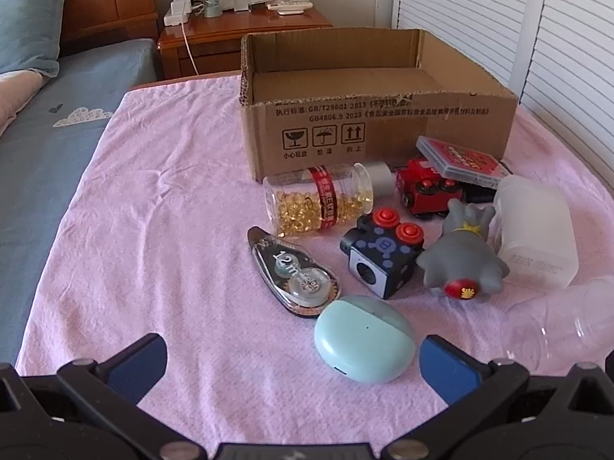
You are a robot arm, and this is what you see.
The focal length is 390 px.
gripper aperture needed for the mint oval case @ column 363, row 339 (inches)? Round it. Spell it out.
Two inches
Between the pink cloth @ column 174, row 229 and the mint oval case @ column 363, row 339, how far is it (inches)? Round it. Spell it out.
Seven inches
